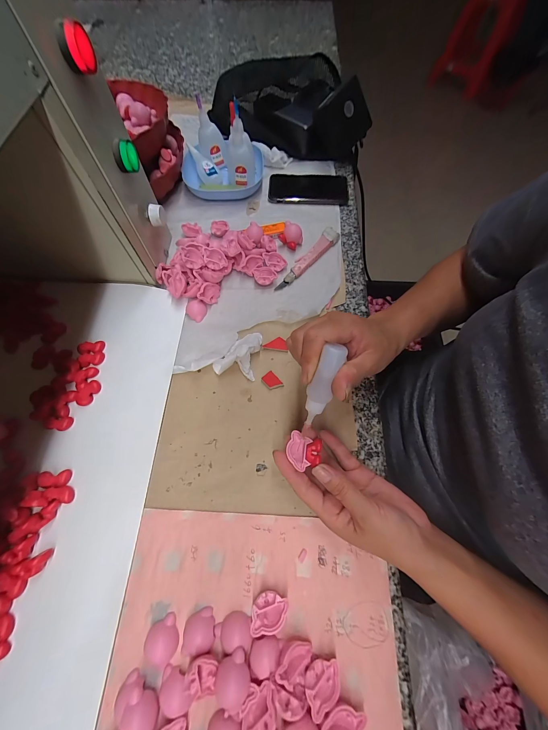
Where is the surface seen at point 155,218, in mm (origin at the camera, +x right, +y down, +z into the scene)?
(-152, -189, 344)

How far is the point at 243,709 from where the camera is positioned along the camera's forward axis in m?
0.213

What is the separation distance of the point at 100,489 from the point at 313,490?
224mm

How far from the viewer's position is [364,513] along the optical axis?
0.750 feet

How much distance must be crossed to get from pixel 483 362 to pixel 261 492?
249 mm

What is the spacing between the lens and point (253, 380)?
337mm

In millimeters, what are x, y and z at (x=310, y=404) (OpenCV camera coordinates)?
(32, 35, 234)

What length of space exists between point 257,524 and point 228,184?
1.702 ft

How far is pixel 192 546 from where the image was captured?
0.881 ft

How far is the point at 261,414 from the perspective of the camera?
32.2cm

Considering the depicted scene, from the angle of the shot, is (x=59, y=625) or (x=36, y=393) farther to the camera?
(x=36, y=393)

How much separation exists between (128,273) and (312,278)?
26.0 centimetres

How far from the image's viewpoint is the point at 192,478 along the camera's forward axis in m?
0.293

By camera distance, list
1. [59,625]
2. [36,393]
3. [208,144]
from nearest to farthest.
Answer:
[59,625] < [36,393] < [208,144]

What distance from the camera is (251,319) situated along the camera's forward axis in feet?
1.217

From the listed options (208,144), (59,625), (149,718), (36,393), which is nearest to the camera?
(149,718)

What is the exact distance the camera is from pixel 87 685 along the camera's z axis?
9.32 inches

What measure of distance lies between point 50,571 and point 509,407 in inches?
17.04

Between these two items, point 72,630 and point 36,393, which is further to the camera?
point 36,393

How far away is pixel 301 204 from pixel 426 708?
3.467ft

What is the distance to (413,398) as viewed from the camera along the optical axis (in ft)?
1.135

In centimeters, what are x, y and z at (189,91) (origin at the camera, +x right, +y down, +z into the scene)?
(-20.1, -65.2, 63.7)

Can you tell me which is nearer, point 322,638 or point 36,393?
point 322,638
